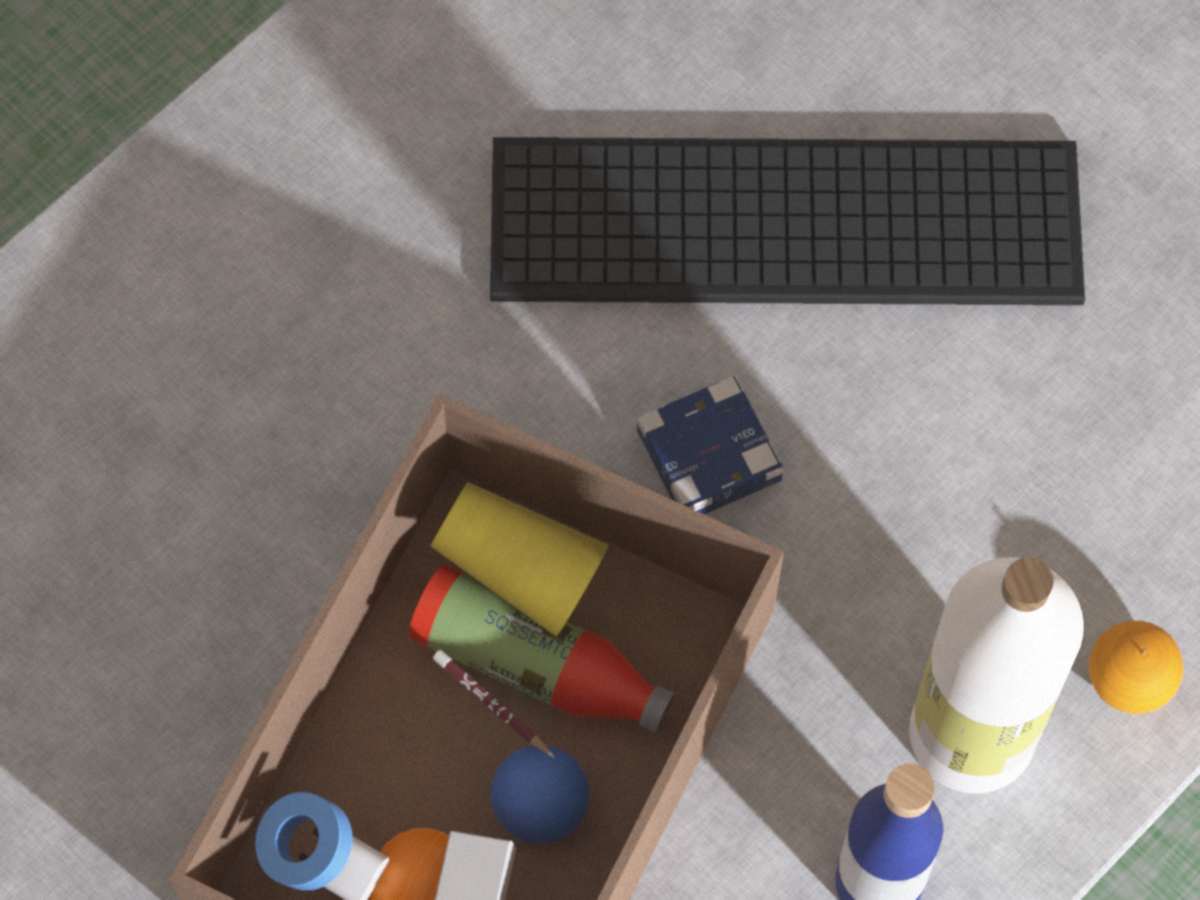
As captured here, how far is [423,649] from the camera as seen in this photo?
2.32m

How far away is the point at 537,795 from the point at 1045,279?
21.59 inches

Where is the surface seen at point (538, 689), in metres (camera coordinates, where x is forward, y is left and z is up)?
(2.267, 0.042, -0.164)

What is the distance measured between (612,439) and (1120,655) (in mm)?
395

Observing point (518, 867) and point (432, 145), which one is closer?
point (518, 867)

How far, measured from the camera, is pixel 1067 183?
2447mm

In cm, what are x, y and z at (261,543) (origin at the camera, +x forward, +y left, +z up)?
(235.2, 24.0, -6.6)

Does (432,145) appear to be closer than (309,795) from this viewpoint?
No

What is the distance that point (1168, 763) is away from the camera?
2.29 metres

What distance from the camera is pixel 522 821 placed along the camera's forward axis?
7.281 ft

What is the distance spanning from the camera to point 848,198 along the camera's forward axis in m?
2.44

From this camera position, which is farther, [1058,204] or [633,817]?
[1058,204]

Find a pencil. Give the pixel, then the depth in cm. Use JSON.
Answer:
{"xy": [490, 701], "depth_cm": 224.1}

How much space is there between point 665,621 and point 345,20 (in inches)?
21.17

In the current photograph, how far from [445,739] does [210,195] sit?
45.8 cm

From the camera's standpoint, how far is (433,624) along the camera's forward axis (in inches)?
89.52

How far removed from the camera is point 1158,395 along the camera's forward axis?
7.870ft

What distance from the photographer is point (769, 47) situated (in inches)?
98.58
